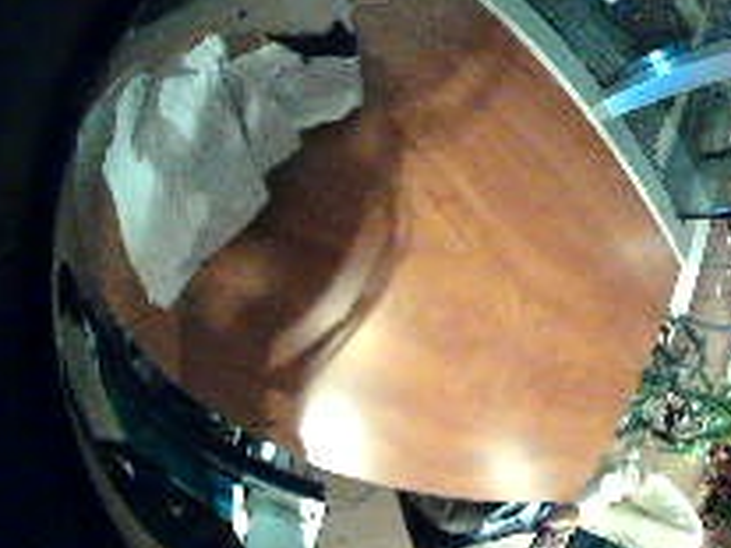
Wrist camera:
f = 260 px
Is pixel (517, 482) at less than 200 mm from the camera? No.
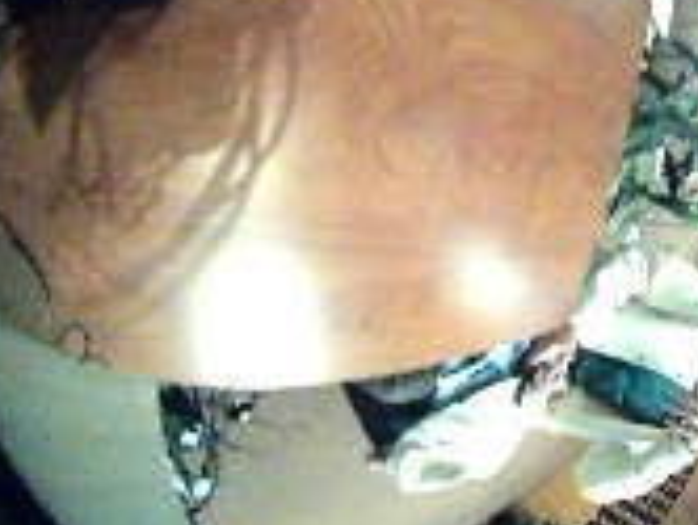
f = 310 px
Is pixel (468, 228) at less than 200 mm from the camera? No.
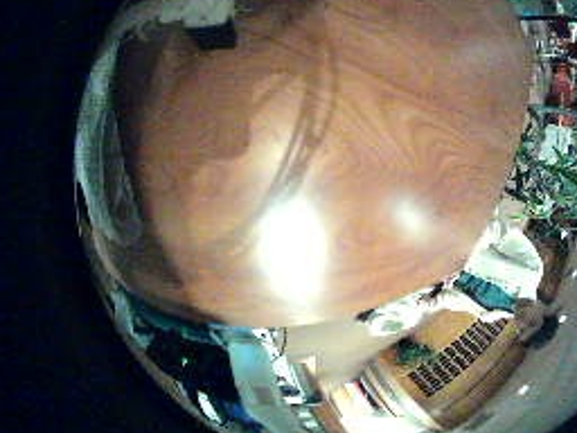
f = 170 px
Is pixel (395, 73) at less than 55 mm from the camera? No.
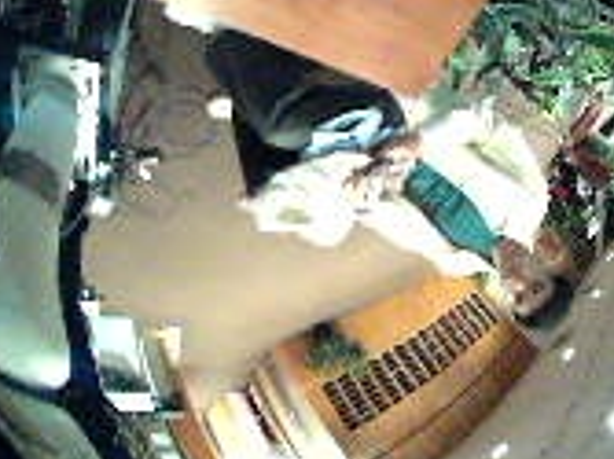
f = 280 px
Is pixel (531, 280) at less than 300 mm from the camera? No.
